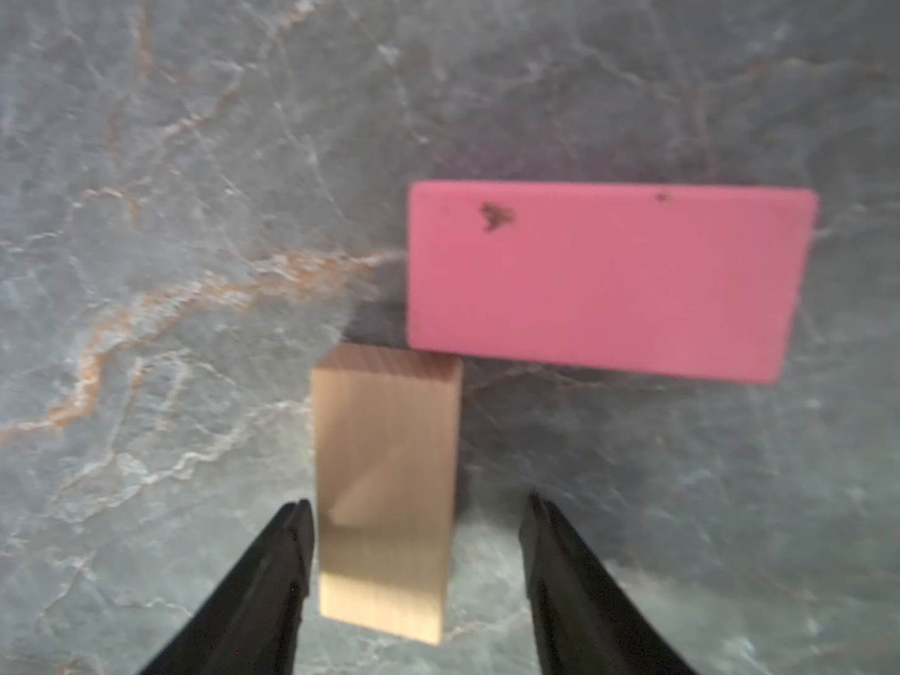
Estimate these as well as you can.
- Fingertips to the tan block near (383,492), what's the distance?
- I estimate 1.9 centimetres.
